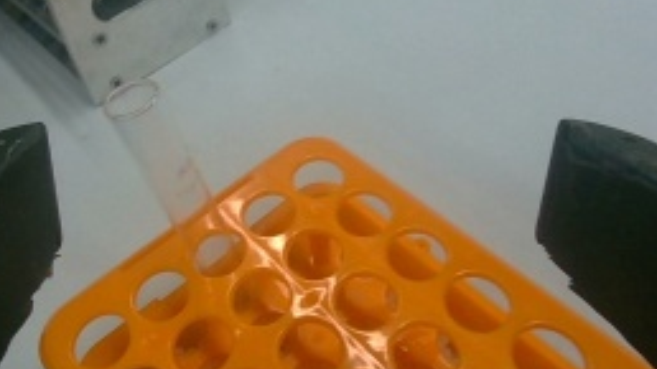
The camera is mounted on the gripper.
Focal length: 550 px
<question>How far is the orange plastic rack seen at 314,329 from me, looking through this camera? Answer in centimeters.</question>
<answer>16.3 centimeters</answer>
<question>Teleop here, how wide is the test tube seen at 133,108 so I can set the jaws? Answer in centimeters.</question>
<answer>1.3 centimeters</answer>
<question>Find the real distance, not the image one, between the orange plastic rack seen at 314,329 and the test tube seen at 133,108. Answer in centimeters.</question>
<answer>8.3 centimeters</answer>
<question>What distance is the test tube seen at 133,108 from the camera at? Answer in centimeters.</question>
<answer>13.4 centimeters</answer>
